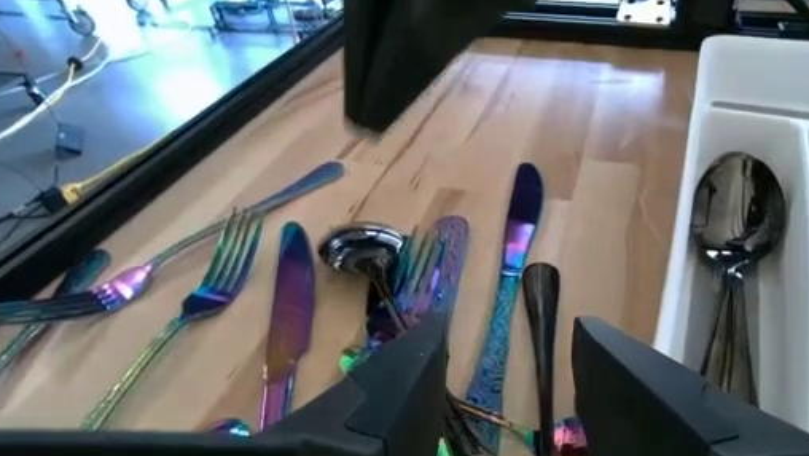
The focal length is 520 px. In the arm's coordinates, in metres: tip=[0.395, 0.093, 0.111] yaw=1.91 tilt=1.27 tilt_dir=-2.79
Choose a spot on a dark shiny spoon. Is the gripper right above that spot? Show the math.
Dark shiny spoon: at (739, 216)
Spot straight below the gripper: below the image
Error right in the image ≈ 0.128 m
Error up in the image ≈ 0.147 m
Image right, in the arm's axes = (cos(yaw), sin(yaw)) = (cos(1.91), sin(1.91)) = (-0.333, 0.943)
Image up, in the arm's axes = (-sin(yaw), cos(yaw)) = (-0.943, -0.333)
Move = error right × image right + error up × image up = 0.128 × (-0.333, 0.943) + 0.147 × (-0.943, -0.333) = (-0.181, 0.072) m
Goal = tip + move = (0.395, 0.093) + (-0.181, 0.072) = (0.214, 0.165) m
Distance to move = √((-0.181)² + 0.072²) = 0.195 m
Lined up (within 0.02 m)? 0.195 ≥ 0.02, so no
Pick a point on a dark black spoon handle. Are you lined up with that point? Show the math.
Dark black spoon handle: at (542, 278)
Spot straight below the gripper: below the image
Error right in the image ≈ 0.026 m
Error up in the image ≈ 0.135 m
Image right, in the arm's axes = (cos(yaw), sin(yaw)) = (cos(1.91), sin(1.91)) = (-0.333, 0.943)
Image up, in the arm's axes = (-sin(yaw), cos(yaw)) = (-0.943, -0.333)
Move = error right × image right + error up × image up = 0.026 × (-0.333, 0.943) + 0.135 × (-0.943, -0.333) = (-0.136, -0.020) m
Goal = tip + move = (0.395, 0.093) + (-0.136, -0.020) = (0.259, 0.073) m
Distance to move = √((-0.136)² + (-0.020)²) = 0.137 m
Lined up (within 0.02 m)? 0.137 ≥ 0.02, so no
